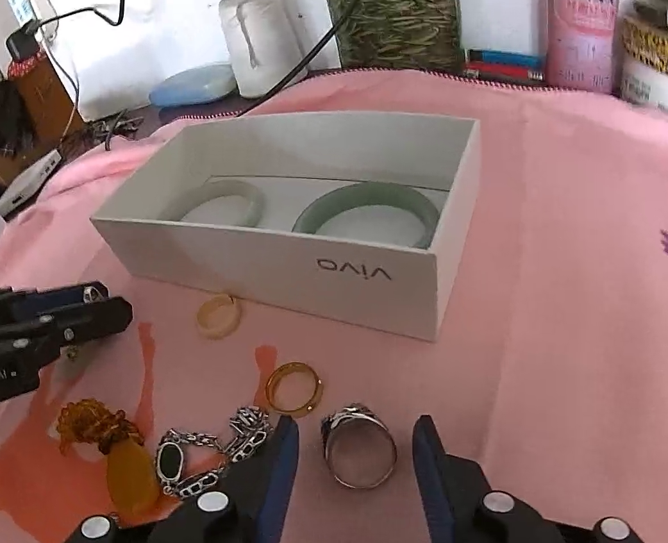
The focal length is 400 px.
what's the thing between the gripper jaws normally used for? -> It's a ring, worn on a finger as jewelry.
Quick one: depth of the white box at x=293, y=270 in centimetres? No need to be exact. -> approximately 15 centimetres
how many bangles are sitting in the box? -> Two
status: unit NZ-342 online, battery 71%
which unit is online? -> NZ-342
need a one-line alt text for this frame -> Robot gripper reaching for jewelry laid out on a pink cloth in front of an open vivo box.
